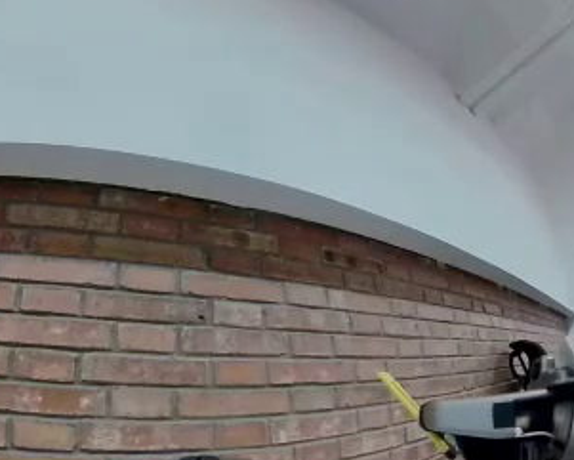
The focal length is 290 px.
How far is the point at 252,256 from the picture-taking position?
0.635 meters

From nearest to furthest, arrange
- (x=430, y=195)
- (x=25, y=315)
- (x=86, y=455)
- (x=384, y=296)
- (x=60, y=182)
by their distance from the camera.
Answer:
(x=86, y=455)
(x=25, y=315)
(x=60, y=182)
(x=384, y=296)
(x=430, y=195)

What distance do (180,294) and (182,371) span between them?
5.75 inches

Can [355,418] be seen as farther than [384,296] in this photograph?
No

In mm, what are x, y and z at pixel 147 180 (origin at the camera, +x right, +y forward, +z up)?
(-251, 505, 104)

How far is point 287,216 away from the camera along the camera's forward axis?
746mm

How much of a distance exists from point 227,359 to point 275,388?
0.119m

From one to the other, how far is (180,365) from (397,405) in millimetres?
581

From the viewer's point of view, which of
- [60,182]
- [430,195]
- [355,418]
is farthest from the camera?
[430,195]

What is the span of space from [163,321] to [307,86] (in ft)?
2.352

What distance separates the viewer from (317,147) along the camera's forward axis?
2.288 ft

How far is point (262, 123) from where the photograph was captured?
2.097 feet

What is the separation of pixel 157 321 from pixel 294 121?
54.2 cm

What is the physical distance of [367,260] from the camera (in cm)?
84.1

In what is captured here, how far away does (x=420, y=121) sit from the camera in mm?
1132

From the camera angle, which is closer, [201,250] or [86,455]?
[86,455]

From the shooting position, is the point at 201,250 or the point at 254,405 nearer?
the point at 254,405

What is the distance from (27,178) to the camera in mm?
443

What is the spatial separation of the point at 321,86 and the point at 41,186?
2.512ft

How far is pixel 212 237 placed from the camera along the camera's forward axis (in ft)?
1.983

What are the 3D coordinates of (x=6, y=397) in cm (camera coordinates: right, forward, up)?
(-42.6, 25.1, -24.4)

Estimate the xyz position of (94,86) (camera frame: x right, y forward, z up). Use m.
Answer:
(-0.341, 0.470, 0.301)

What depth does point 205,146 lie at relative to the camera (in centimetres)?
52.7
